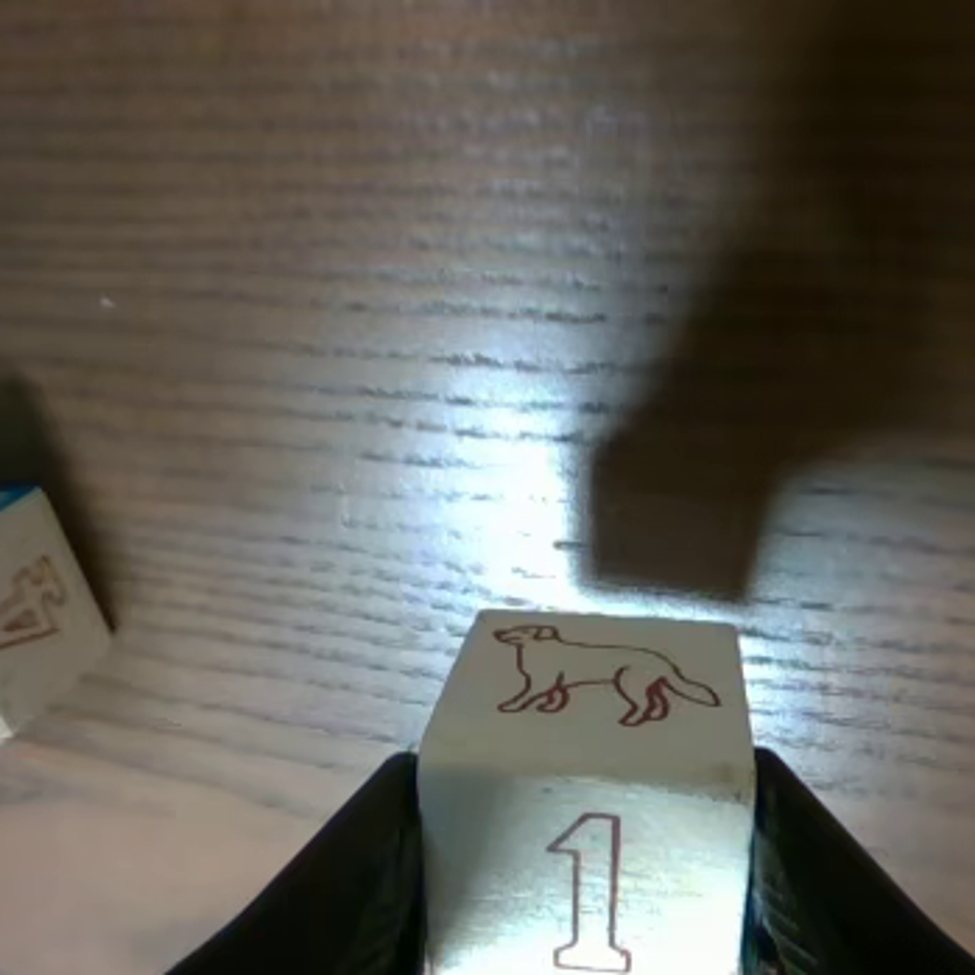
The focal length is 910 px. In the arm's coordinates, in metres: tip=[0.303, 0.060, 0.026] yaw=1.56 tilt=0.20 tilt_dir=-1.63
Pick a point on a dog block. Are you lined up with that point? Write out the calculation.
Dog block: at (588, 741)
Where the gripper would land: (568, 831)
Offset right in the picture ~ 0.003 m
Offset up in the picture ~ 0.014 m
Picture right, in the arm's axes = (cos(yaw), sin(yaw)) = (cos(1.56), sin(1.56)) = (0.011, 1.000)
Picture up, in the arm's axes = (-sin(yaw), cos(yaw)) = (-1.000, 0.011)
Move = offset right * picture right + offset up * picture up = 0.003 * (0.011, 1.000) + 0.014 * (-1.000, 0.011) = (-0.014, 0.003) m
New position = tip + move = (0.303, 0.060) + (-0.014, 0.003) = (0.289, 0.063) m
Distance to move = sqrt((-0.014)**2 + 0.003**2) = 0.014 m
Lined up (within 0.02 m)? 0.014 < 0.02, so yes
